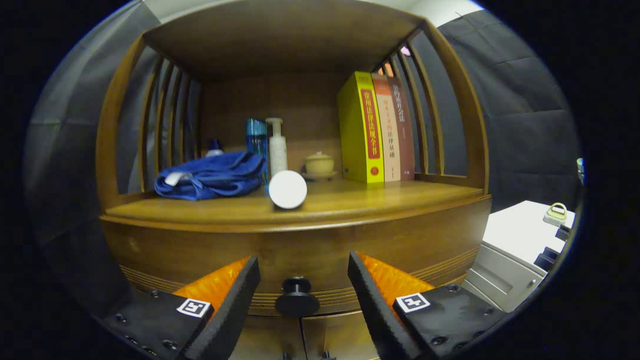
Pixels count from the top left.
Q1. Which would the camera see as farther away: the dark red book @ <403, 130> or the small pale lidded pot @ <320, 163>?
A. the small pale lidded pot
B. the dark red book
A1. A

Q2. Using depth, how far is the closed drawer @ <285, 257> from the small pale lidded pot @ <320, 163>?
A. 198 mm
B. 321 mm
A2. B

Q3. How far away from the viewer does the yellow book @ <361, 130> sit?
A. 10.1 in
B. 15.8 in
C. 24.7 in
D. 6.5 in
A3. B

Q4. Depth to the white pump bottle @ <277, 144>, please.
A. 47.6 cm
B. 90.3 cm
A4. A

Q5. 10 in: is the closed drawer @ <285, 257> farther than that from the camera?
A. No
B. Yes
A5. A

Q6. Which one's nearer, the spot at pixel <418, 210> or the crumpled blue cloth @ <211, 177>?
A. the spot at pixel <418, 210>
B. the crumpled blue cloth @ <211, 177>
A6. A

